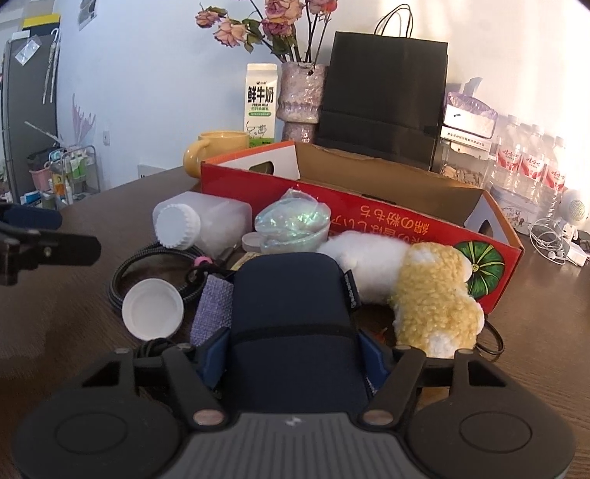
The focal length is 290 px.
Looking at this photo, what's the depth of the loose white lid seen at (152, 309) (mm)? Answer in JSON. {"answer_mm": 161}
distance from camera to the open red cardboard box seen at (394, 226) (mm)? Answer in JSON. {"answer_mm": 228}
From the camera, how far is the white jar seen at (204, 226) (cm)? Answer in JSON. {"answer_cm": 23.6}
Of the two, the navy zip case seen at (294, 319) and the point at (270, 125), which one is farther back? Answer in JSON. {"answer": "point at (270, 125)"}
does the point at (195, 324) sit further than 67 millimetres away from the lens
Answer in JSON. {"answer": true}
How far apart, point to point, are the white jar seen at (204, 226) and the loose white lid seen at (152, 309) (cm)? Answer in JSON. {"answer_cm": 9.4}
